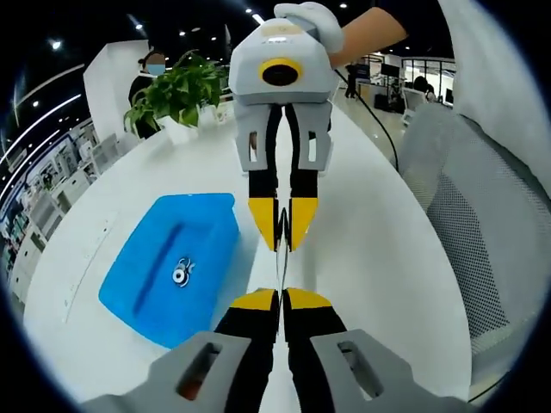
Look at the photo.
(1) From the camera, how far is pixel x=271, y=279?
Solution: 6.7 in.
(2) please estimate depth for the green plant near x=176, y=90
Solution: 16.1 in.
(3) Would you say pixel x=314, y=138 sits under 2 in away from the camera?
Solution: No.
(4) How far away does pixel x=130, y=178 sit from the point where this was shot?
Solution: 16.9 in.
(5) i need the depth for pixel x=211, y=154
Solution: 17.3 in.
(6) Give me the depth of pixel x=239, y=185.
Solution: 12.1 in.
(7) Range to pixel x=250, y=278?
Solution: 6.8 in.
